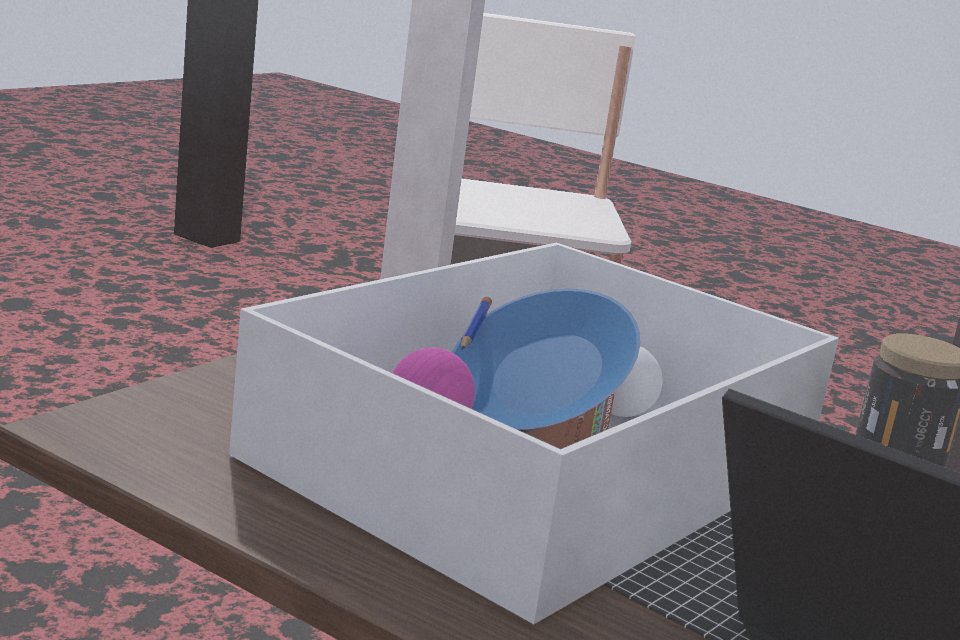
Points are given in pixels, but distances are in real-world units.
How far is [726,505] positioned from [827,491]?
0.31m

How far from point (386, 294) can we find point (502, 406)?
0.446ft

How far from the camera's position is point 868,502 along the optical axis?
0.69 metres

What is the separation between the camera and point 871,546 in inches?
28.14

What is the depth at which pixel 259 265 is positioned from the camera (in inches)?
147.27

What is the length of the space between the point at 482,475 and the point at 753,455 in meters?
0.19

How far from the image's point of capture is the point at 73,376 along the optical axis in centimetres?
281.5

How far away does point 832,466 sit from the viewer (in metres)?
0.69

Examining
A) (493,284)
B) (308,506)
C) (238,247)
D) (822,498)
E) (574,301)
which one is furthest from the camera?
(238,247)

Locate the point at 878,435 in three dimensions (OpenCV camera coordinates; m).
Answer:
(0.331, 0.096, 1.071)

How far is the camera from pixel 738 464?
74.3cm

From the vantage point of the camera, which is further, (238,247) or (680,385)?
(238,247)

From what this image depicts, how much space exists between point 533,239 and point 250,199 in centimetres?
196.1

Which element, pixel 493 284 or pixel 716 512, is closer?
pixel 716 512

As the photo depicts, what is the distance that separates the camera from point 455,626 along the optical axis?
2.677 feet

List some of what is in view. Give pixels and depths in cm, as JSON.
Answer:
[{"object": "pencil", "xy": [476, 322], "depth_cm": 108.8}, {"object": "jar", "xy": [913, 397], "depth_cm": 104.7}]

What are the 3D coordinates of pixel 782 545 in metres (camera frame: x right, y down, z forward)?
(0.180, 0.134, 0.767)

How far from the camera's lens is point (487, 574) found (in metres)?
0.84
